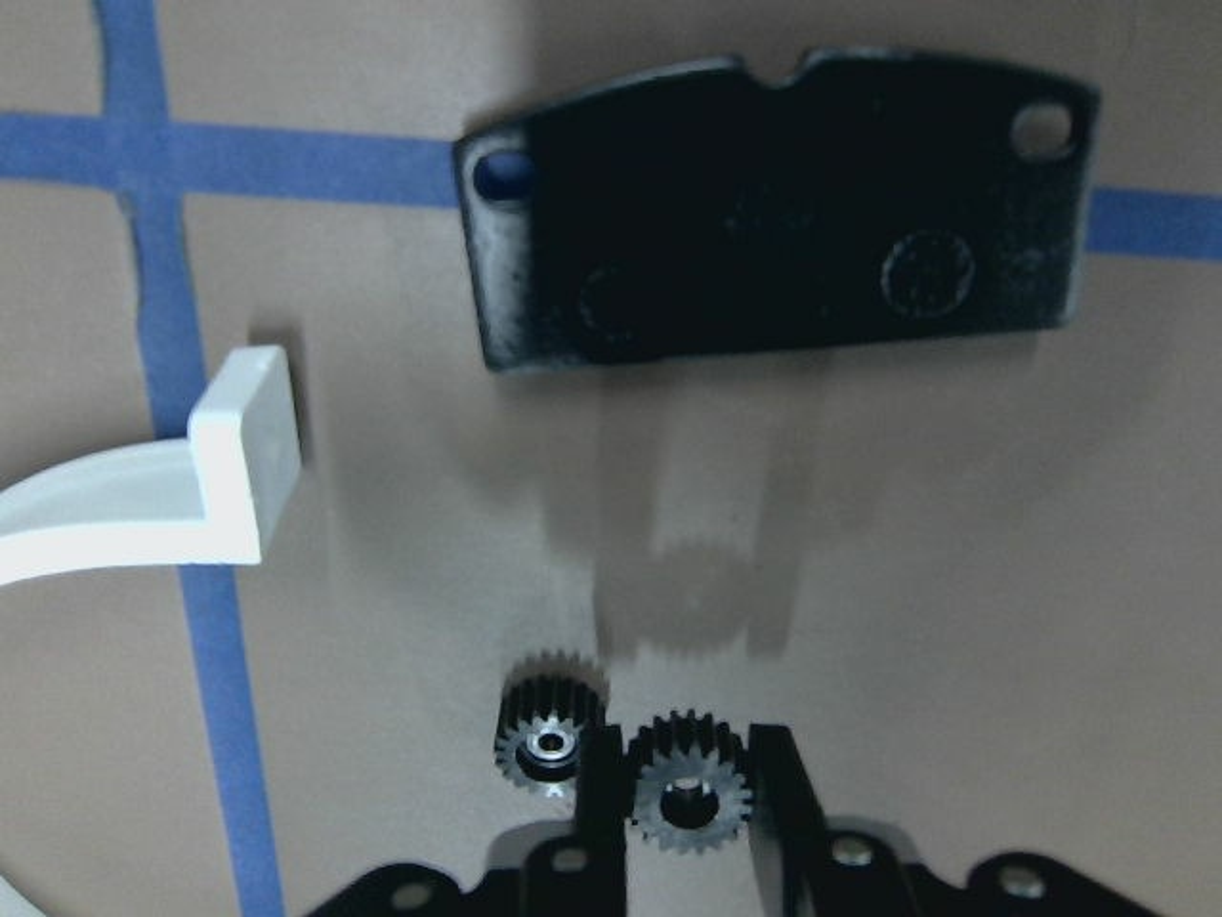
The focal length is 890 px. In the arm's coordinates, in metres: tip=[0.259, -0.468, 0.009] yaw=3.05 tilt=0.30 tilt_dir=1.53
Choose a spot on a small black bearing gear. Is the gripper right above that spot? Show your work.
Small black bearing gear: at (684, 797)
Spot straight below the gripper: (684, 779)
Error right in the picture ≈ -0.001 m
Error up in the picture ≈ 0.008 m, after correcting for the viewing angle (in raw pixels, the point is below the landing spot)
Picture right, in the arm's axes = (cos(yaw), sin(yaw)) = (cos(3.05), sin(3.05)) = (-0.996, 0.091)
Picture up, in the arm's axes = (-sin(yaw), cos(yaw)) = (-0.091, -0.996)
Move = error right × picture right + error up × picture up = -0.001 × (-0.996, 0.091) + 0.008 × (-0.091, -0.996) = (0.000, -0.008) m
Goal = tip + move = (0.259, -0.468) + (0.000, -0.008) = (0.259, -0.476) m
Length of the move = √(0.000² + (-0.008)²) = 0.008 m
Lined up (within 0.02 m)? 0.008 < 0.02, so yes
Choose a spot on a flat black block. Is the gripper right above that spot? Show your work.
Flat black block: at (774, 201)
Spot straight below the gripper: (684, 779)
Error right in the picture ≈ 0.013 m
Error up in the picture ≈ 0.101 m
Picture right, in the arm's axes = (cos(yaw), sin(yaw)) = (cos(3.05), sin(3.05)) = (-0.996, 0.091)
Picture up, in the arm's axes = (-sin(yaw), cos(yaw)) = (-0.091, -0.996)
Move = error right × picture right + error up × picture up = 0.013 × (-0.996, 0.091) + 0.101 × (-0.091, -0.996) = (-0.022, -0.099) m
Goal = tip + move = (0.259, -0.468) + (-0.022, -0.099) = (0.237, -0.567) m
Length of the move = √((-0.022)² + (-0.099)²) = 0.101 m
Lined up (within 0.02 m)? 0.101 ≥ 0.02, so no
